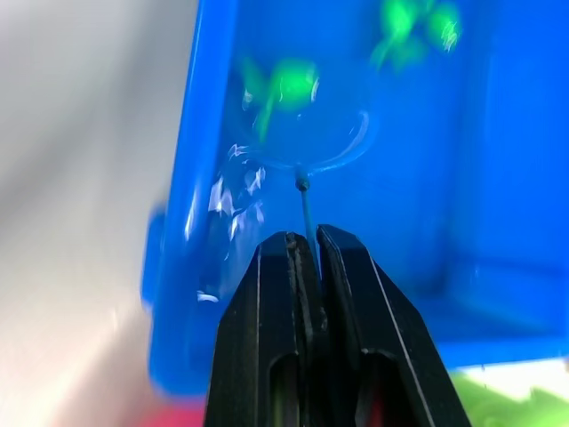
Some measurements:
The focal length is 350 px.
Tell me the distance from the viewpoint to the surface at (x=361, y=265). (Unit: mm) 69 millimeters
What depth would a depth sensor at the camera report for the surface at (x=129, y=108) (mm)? 169 millimeters
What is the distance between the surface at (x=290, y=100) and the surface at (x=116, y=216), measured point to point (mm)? 103 millimeters
